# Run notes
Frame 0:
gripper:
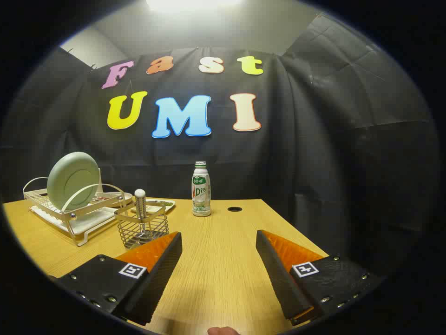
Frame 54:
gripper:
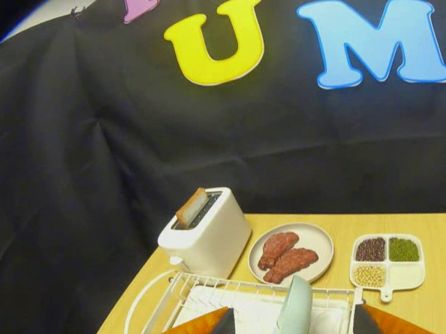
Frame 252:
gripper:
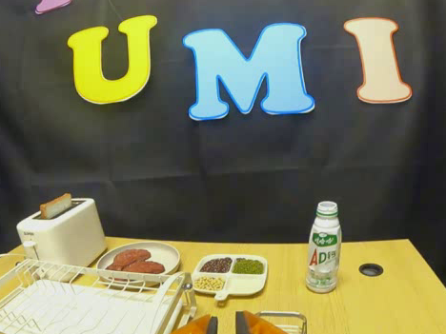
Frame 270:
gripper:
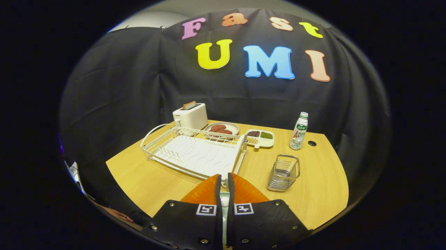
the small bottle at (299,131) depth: 43.1 cm
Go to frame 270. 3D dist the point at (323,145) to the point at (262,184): 46.9 cm
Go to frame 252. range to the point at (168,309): 40.0 cm
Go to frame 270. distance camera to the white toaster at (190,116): 58.8 cm
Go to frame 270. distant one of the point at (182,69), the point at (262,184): the point at (182,69)
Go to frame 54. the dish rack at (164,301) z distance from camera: 43.5 cm
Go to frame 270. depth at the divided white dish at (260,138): 56.8 cm
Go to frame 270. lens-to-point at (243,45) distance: 59.2 cm
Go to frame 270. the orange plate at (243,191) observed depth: 9.4 cm
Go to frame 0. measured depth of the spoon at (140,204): 16.7 cm
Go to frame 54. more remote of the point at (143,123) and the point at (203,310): the point at (143,123)
